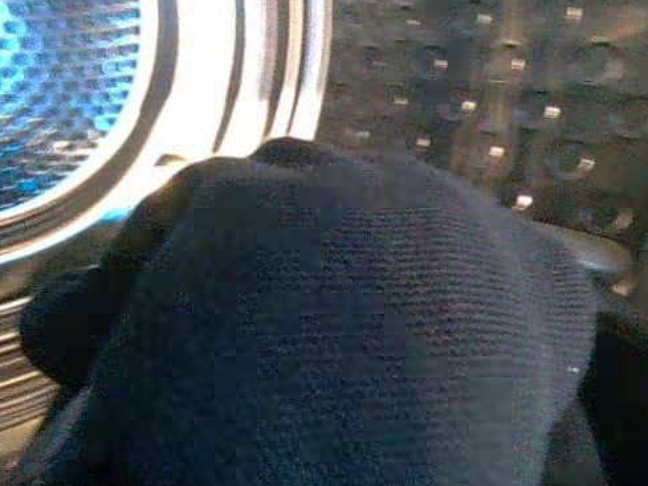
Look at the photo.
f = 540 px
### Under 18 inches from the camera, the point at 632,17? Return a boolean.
true

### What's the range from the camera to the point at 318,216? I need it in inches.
It's about 2.5 inches away.

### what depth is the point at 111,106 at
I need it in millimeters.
Its depth is about 448 millimeters.

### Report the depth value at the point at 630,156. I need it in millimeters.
266 millimeters or so.

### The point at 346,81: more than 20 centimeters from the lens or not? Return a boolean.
true

